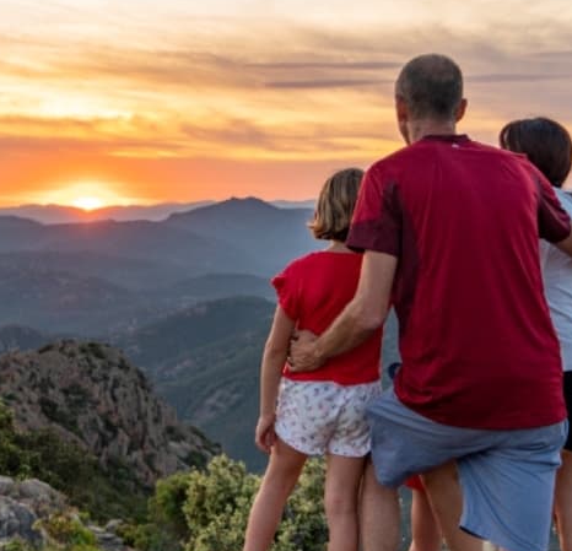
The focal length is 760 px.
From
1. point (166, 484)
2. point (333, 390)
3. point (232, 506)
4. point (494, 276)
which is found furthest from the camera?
point (166, 484)

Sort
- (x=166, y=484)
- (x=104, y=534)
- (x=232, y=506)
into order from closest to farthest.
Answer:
1. (x=104, y=534)
2. (x=232, y=506)
3. (x=166, y=484)

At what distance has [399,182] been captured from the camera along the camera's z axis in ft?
13.5

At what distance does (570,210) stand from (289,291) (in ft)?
6.13

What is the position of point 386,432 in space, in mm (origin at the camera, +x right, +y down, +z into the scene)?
(579, 910, 4488)

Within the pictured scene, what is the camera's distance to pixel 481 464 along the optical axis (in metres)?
4.28

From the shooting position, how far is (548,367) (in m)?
4.13

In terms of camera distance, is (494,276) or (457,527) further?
(457,527)

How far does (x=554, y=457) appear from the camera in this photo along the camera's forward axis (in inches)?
168

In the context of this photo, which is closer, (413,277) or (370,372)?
(413,277)

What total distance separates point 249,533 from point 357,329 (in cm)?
192

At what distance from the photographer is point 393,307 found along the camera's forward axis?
171 inches

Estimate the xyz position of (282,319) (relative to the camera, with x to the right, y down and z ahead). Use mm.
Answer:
(-21, 287, 4991)

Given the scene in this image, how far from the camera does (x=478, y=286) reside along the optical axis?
3.96 metres

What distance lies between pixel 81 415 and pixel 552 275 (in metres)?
60.1

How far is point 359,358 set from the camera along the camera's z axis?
4.91 meters

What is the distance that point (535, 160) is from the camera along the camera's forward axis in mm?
5137

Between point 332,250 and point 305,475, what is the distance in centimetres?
1784

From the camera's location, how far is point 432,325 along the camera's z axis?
4032 mm

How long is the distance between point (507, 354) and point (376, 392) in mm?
1190

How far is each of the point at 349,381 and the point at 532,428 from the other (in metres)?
1.21

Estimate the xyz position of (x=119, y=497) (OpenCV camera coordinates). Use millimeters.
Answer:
(-9785, 13053, 44968)

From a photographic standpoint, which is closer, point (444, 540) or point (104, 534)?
point (444, 540)
